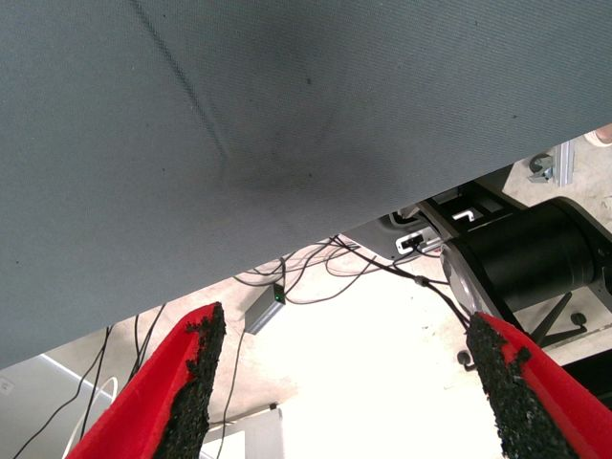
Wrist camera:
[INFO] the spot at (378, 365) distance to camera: 180.8cm
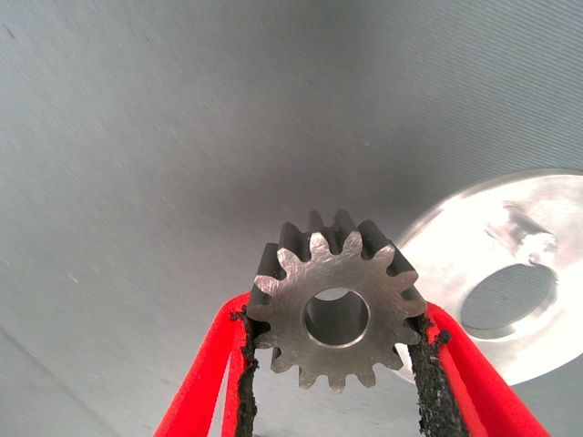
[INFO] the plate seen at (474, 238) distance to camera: 14.7cm
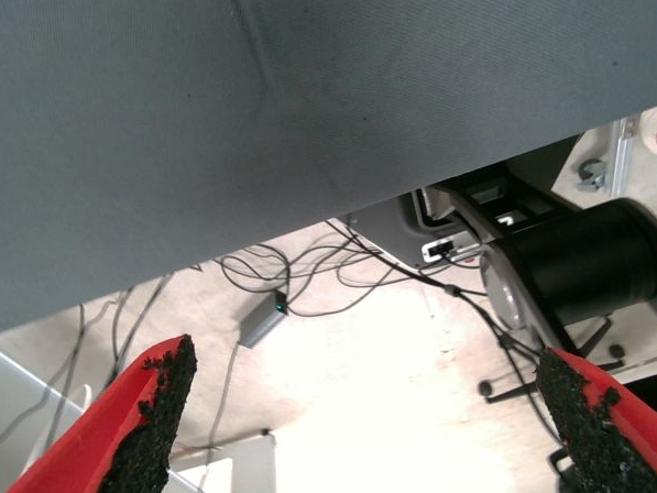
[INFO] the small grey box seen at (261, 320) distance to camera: 136.4cm
